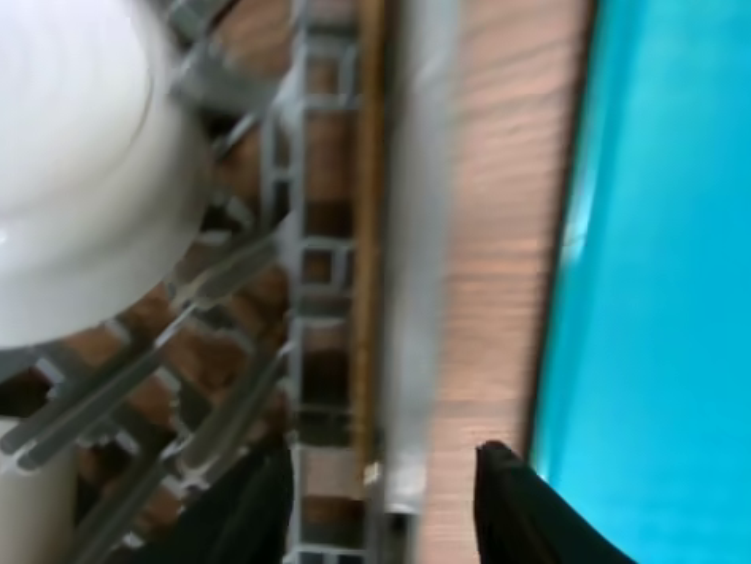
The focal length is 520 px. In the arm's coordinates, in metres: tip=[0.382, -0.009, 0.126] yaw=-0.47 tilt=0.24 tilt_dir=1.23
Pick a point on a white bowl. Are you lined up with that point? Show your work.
White bowl: pixel (43, 164)
Spot straight below the gripper: (393, 297)
Offset right in the picture ≈ -0.079 m
Offset up in the picture ≈ 0.053 m
Picture right, in the arm's axes = (cos(yaw), sin(yaw)) = (cos(-0.47), sin(-0.47)) = (0.892, -0.453)
Picture up, in the arm's axes = (-sin(yaw), cos(yaw)) = (0.453, 0.892)
Move = offset right × picture right + offset up × picture up = -0.079 × (0.892, -0.453) + 0.053 × (0.453, 0.892) = (-0.046, 0.083) m
New position = tip + move = (0.382, -0.009) + (-0.046, 0.083) = (0.336, 0.074) m
Length of the move = √((-0.046)² + 0.083²) = 0.095 m
Lined up (within 0.02 m)? 0.095 ≥ 0.02, so no
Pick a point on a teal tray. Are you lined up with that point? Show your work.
Teal tray: pixel (713, 442)
Spot straight below the gripper: (393, 297)
Offset right in the picture ≈ 0.149 m
Offset up in the picture ≈ -0.070 m
Picture right, in the arm's axes = (cos(yaw), sin(yaw)) = (cos(-0.47), sin(-0.47)) = (0.892, -0.453)
Picture up, in the arm's axes = (-sin(yaw), cos(yaw)) = (0.453, 0.892)
Move = offset right × picture right + offset up × picture up = 0.149 × (0.892, -0.453) + (-0.070) × (0.453, 0.892) = (0.101, -0.130) m
New position = tip + move = (0.382, -0.009) + (0.101, -0.130) = (0.483, -0.139) m
Length of the move = √(0.101² + (-0.130)²) = 0.165 m
Lined up (within 0.02 m)? 0.165 ≥ 0.02, so no
